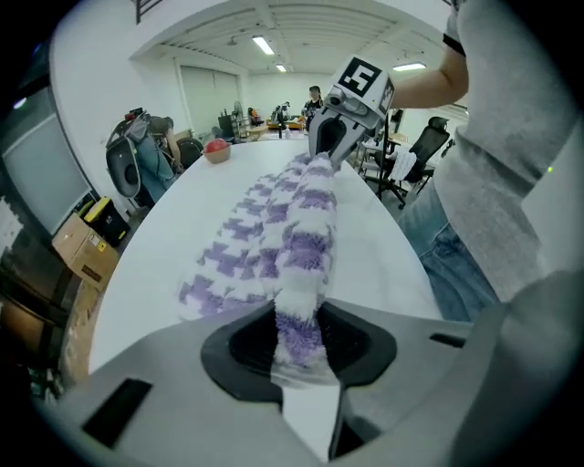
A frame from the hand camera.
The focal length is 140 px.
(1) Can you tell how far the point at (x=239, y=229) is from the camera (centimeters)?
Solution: About 21.8 centimeters.
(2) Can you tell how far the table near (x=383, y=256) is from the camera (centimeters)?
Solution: About 19.3 centimeters.
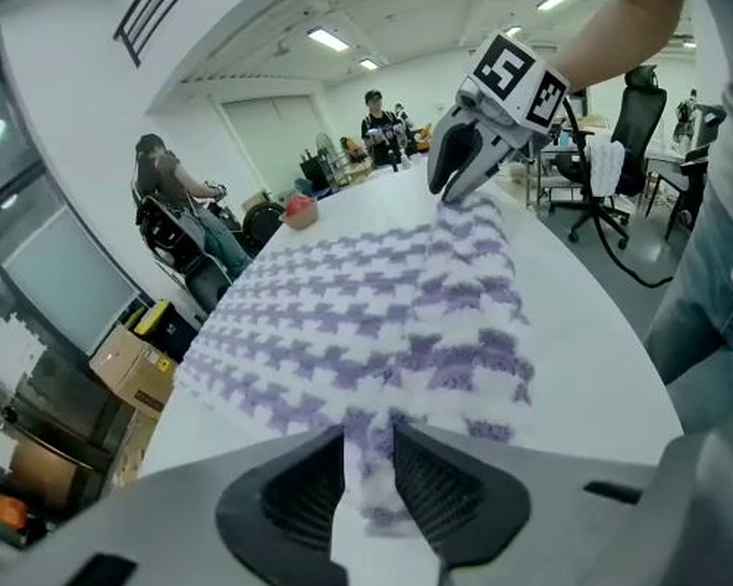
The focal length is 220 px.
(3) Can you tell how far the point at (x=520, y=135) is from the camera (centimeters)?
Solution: About 17.9 centimeters.
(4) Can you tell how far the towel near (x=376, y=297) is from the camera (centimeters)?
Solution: About 25.7 centimeters.
